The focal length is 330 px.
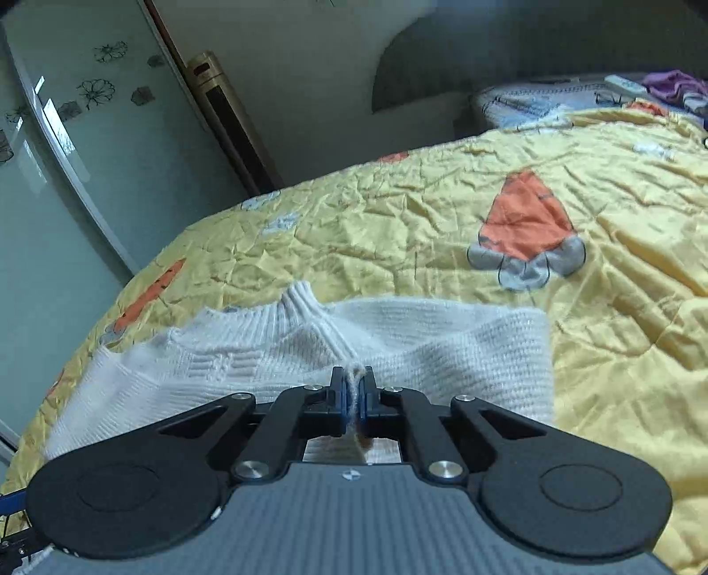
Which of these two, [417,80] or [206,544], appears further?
[417,80]

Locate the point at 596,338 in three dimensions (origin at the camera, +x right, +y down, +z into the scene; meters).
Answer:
(0.148, 0.025, 0.156)

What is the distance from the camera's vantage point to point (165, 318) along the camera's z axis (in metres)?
0.401

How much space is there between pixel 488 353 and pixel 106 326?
60.8 cm

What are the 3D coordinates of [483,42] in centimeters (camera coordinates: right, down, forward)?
(48.8, -92.9, 86.1)

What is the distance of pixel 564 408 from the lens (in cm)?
13.8

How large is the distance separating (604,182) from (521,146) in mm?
175

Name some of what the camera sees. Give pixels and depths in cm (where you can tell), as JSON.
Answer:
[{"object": "glass door", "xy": [66, 155]}, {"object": "bedspread", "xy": [552, 199], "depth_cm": 27.4}, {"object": "sweater", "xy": [442, 349], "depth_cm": 16.5}]

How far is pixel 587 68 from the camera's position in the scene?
0.782m

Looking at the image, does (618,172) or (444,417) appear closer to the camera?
(444,417)

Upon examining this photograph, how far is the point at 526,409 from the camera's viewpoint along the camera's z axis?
121 mm

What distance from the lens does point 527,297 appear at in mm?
200

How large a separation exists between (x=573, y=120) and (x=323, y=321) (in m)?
0.536

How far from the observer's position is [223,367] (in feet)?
0.877

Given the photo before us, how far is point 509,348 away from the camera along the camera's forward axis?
0.146 meters

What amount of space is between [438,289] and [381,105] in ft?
3.785

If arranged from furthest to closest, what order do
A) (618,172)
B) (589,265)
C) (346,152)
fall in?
(346,152)
(618,172)
(589,265)

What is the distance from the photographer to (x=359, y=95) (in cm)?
112.5
